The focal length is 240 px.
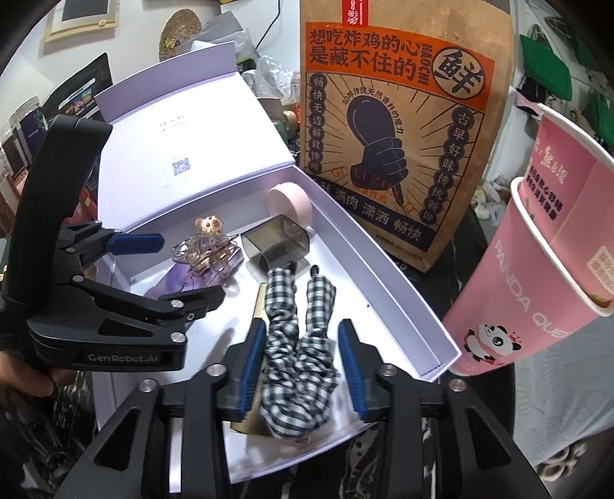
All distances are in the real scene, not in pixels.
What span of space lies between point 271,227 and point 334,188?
71 mm

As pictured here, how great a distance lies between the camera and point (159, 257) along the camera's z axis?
219 millimetres

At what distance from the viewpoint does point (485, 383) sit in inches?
5.15

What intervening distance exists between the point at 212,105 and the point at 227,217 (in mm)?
154

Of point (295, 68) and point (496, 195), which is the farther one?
point (496, 195)

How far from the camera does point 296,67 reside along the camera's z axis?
64.2 centimetres

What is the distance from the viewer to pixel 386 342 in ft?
0.53

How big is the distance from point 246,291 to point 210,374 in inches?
5.03

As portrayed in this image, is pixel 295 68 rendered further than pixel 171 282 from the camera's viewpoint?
Yes

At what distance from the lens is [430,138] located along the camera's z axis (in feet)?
0.41

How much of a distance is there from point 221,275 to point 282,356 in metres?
0.11

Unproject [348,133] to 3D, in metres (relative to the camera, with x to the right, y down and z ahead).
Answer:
(0.037, -0.102, 0.165)

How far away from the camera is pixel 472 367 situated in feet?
0.38

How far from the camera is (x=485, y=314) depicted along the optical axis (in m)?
0.09

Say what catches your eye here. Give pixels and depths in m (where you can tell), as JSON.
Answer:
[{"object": "straw hat", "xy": [180, 32]}, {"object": "fried chicken bag", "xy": [403, 127], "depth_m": 0.133}]

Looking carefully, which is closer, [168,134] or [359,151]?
[359,151]

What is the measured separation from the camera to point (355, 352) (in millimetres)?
91

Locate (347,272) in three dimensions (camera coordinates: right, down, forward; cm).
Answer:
(3.9, 0.9, 20.2)
